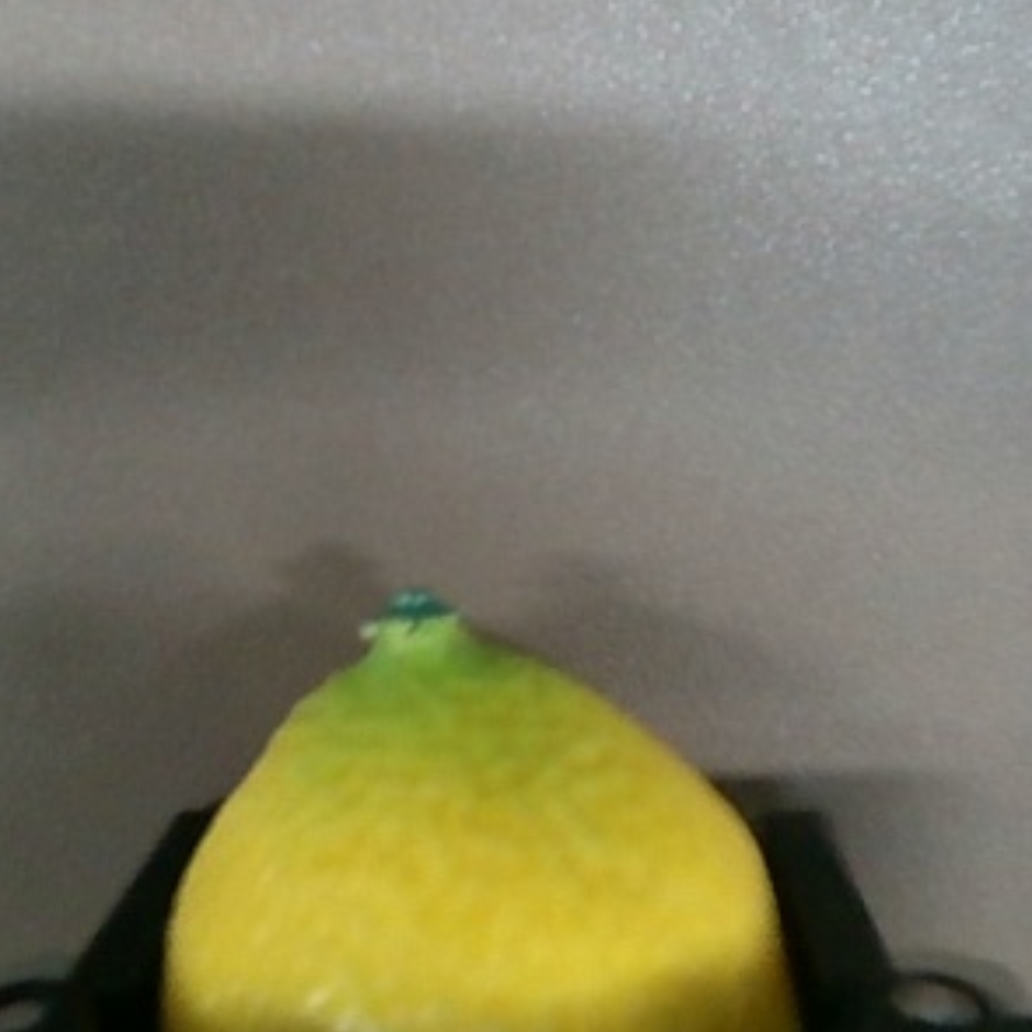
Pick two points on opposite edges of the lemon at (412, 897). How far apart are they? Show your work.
True size ≈ 5.1 cm
Opposite edges: (176, 897), (771, 897)
Size in pixels = 771 - 176 = 595 px
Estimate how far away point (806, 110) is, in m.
0.139
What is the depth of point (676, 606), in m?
0.147
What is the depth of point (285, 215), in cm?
13.8
